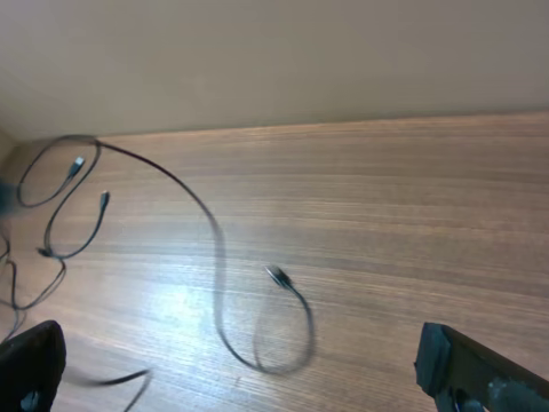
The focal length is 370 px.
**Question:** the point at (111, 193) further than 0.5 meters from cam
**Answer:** yep

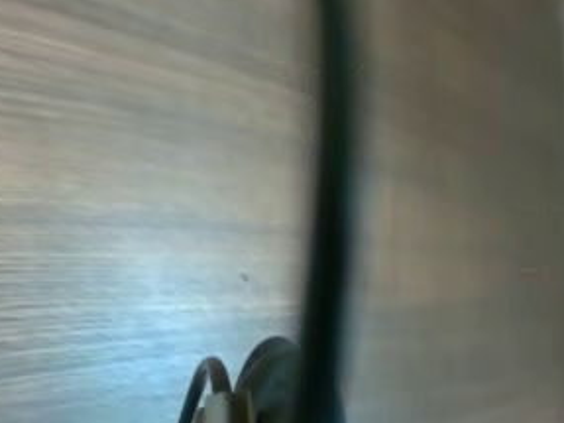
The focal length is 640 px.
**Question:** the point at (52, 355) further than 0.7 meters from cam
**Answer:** nope

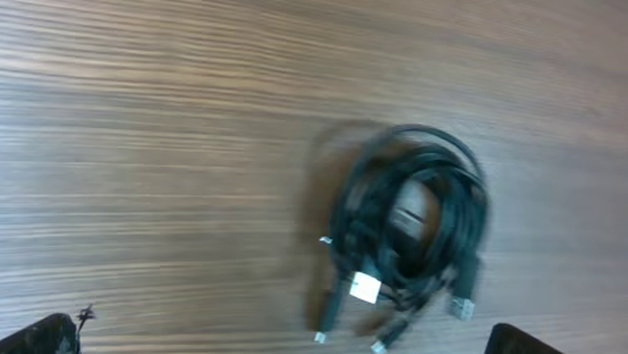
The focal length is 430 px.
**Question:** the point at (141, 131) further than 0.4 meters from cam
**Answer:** nope

